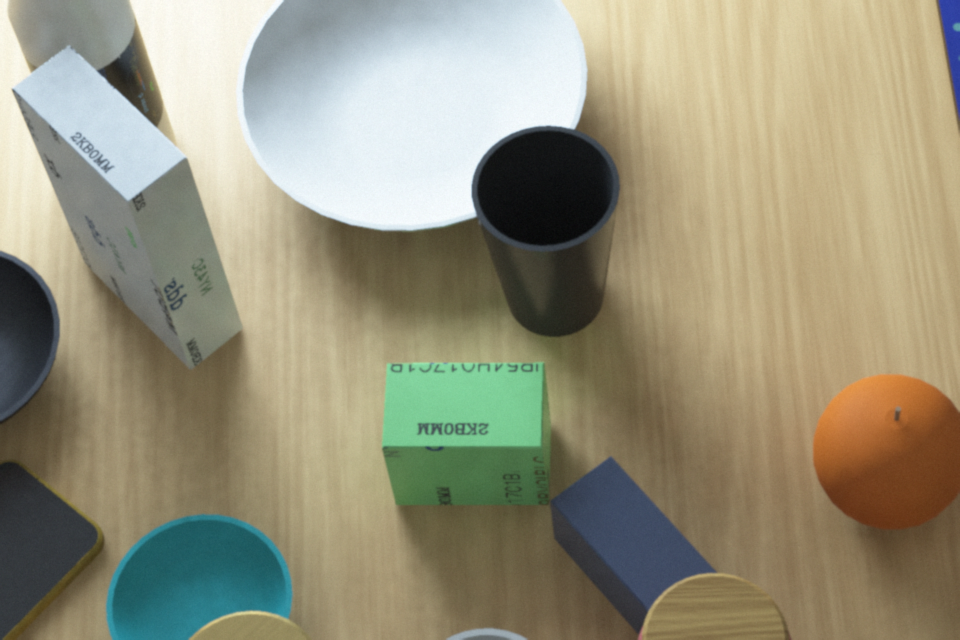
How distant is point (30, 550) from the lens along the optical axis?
1.206 meters

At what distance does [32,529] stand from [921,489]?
436mm

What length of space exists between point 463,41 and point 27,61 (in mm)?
249

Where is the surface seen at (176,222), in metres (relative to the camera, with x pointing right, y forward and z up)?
(-0.144, 1.156, 0.046)

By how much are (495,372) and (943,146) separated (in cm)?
29.2

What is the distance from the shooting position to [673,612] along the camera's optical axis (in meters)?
1.053

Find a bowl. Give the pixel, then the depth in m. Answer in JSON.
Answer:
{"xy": [401, 99], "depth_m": 1.327}

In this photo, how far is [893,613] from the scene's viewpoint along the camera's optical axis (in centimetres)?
116.4

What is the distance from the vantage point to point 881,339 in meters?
1.237

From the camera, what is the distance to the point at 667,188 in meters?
1.291

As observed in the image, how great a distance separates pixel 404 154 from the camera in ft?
4.296

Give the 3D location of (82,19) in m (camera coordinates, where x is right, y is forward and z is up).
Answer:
(-0.194, 1.186, 0.146)

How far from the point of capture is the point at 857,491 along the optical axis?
1142 mm

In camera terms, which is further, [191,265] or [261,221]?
[261,221]

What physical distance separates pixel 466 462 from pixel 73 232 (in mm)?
254

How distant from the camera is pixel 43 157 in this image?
1.199 metres

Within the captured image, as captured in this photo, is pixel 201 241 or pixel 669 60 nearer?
pixel 201 241

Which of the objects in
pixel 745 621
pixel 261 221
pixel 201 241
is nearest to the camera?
pixel 745 621
